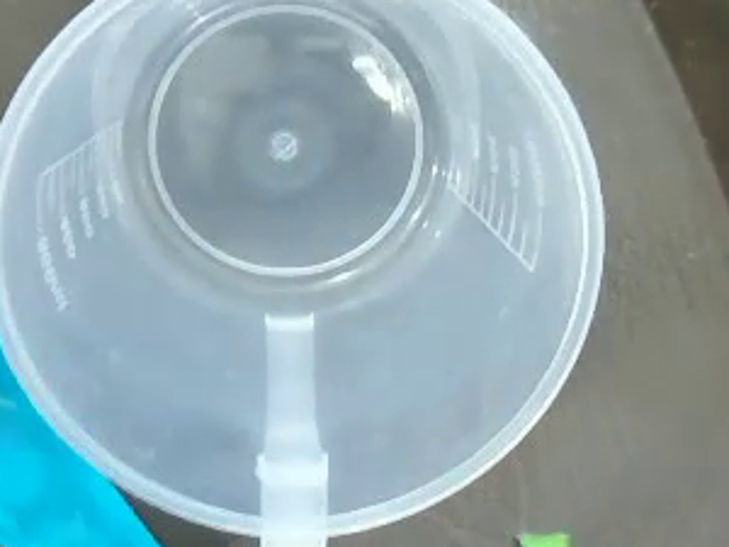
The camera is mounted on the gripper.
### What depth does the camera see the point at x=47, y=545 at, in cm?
approx. 21.6cm

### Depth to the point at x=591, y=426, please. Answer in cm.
approx. 27.8cm

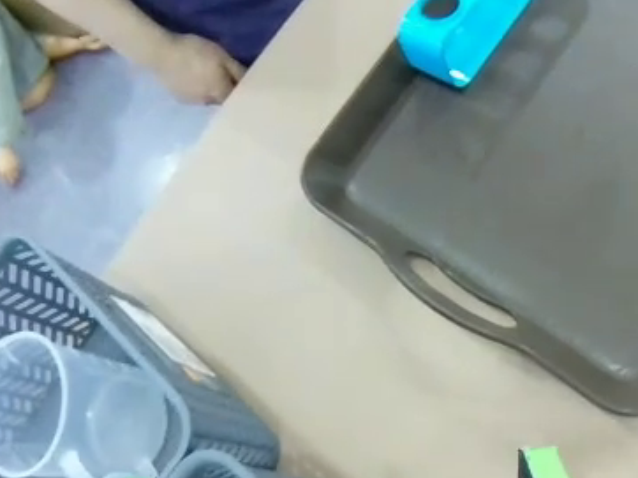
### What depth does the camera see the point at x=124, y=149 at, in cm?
approx. 192.2cm

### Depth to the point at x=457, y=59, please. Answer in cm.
approx. 42.3cm

